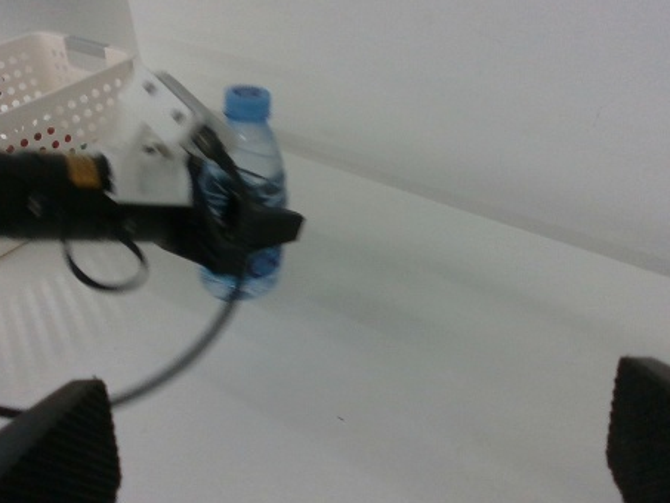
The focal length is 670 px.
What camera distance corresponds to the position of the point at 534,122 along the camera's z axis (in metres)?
0.660

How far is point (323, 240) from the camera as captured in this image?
0.690 m

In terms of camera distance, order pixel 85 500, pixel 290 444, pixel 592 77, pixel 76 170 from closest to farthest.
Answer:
1. pixel 85 500
2. pixel 76 170
3. pixel 290 444
4. pixel 592 77

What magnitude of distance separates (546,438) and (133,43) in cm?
75.6

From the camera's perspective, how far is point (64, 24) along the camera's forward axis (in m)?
0.998

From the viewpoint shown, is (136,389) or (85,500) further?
(136,389)

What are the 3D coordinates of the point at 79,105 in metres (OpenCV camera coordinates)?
(-0.271, -0.154, 0.710)

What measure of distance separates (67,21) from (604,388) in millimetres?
883

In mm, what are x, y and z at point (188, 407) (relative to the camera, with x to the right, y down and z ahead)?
(-112, 119, 509)

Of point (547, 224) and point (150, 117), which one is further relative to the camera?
point (547, 224)

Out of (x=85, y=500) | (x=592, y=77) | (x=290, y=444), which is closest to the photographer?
(x=85, y=500)

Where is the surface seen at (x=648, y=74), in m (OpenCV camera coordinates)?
(0.267, -0.151, 0.577)

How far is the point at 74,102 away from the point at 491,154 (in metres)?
0.441

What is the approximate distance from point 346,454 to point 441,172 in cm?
38.2

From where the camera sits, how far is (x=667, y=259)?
2.141ft

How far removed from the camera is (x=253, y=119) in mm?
451

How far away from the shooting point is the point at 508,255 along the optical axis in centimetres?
66.7

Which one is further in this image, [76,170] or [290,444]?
[290,444]

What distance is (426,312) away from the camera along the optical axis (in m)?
0.597

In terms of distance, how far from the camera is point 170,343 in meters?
0.564

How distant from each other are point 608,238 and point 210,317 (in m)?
0.401

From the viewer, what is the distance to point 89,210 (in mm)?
398

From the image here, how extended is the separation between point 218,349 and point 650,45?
44.2cm
